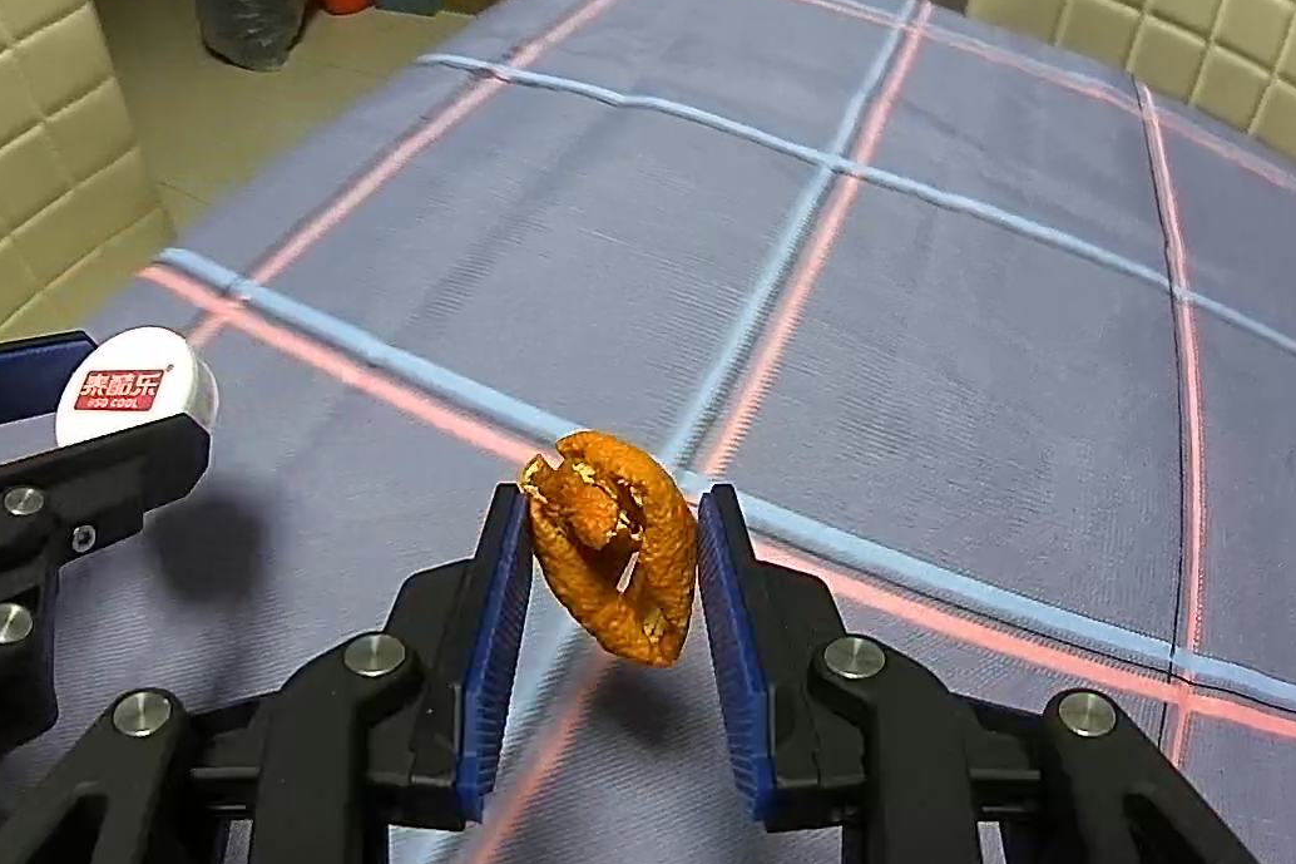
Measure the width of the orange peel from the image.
roughly 2.3 cm
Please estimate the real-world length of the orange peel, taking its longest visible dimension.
roughly 3.8 cm
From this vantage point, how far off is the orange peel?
roughly 10.3 cm
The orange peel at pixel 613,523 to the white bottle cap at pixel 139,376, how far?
roughly 10.9 cm
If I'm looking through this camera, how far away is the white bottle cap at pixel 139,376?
roughly 14.2 cm
